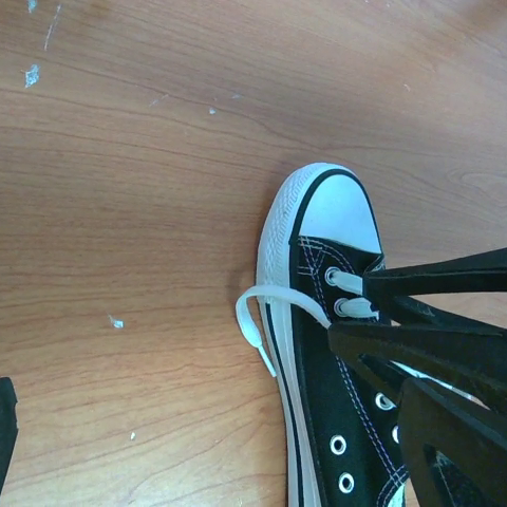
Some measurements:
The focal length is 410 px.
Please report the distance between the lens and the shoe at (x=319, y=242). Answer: 21.7cm
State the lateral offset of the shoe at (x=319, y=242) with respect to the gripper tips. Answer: right 5.9cm
